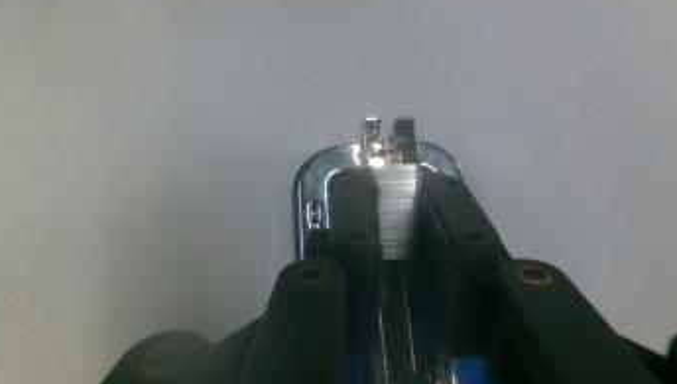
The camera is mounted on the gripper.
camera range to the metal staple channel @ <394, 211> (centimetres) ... 9.4
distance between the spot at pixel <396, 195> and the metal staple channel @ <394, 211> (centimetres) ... 0.3
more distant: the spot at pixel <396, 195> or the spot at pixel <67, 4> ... spot at pixel <67, 4>
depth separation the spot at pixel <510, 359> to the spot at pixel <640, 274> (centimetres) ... 7.7
